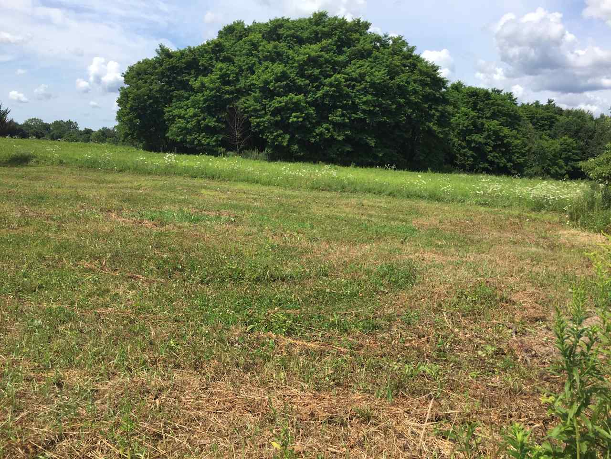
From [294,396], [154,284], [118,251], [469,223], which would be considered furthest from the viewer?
[469,223]

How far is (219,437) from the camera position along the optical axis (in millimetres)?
2717

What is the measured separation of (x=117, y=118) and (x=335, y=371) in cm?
4496

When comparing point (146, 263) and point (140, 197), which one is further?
point (140, 197)

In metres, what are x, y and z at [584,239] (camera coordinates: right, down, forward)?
(6.15, 0.22, 9.59)

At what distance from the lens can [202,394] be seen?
3131mm

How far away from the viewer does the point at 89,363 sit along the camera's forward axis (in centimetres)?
339

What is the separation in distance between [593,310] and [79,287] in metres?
5.70

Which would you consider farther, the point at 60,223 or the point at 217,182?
the point at 217,182

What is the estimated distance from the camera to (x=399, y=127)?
39.4m

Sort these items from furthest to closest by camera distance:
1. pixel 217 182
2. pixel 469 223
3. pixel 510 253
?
pixel 217 182 > pixel 469 223 > pixel 510 253

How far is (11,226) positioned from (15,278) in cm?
328

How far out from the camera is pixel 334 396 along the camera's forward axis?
10.4 ft

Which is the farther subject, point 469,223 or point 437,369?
point 469,223

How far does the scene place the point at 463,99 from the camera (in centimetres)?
4975

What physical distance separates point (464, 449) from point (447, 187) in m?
15.9

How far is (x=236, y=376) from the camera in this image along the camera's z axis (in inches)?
133

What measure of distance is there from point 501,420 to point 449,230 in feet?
23.4

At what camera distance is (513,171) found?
49.2 meters

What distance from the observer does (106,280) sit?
5246 mm

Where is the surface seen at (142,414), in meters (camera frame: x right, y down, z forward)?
(-1.07, 1.21, 2.85)

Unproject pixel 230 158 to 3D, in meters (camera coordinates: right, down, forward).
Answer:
(-4.95, -4.73, 28.91)

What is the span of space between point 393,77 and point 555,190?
24.5m
